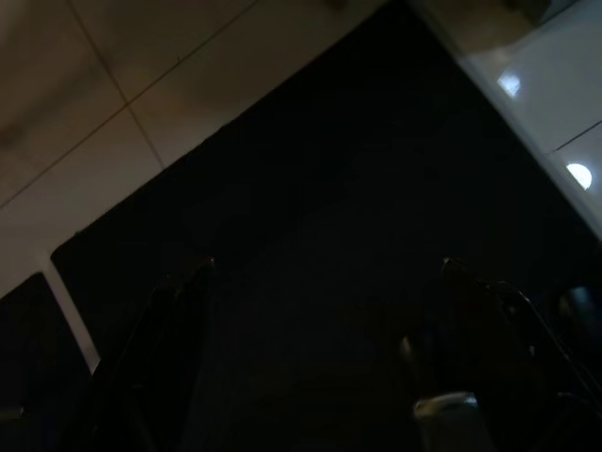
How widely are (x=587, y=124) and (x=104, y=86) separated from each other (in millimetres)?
878

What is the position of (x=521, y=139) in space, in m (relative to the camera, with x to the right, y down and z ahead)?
(0.320, -0.126, 0.546)

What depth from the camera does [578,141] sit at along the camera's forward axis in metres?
0.529

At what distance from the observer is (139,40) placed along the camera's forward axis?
78.7 centimetres

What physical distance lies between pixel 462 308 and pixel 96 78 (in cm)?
91.2

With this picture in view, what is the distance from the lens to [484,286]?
0.088 metres

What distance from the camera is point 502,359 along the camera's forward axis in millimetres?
76

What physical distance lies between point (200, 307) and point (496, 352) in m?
0.067

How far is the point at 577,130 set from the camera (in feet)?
1.751

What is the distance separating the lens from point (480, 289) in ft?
0.286

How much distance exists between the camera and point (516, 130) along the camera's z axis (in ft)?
1.807

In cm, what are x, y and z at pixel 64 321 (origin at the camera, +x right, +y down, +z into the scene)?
(-47.7, 19.4, 75.5)

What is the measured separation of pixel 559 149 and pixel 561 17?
195 mm

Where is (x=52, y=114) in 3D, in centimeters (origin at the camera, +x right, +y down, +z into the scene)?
(-53.8, -24.0, 81.0)

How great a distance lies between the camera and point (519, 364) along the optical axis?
0.071m

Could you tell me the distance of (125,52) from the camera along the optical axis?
0.791 m

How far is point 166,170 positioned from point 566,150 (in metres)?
0.681

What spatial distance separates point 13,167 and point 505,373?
1011 millimetres
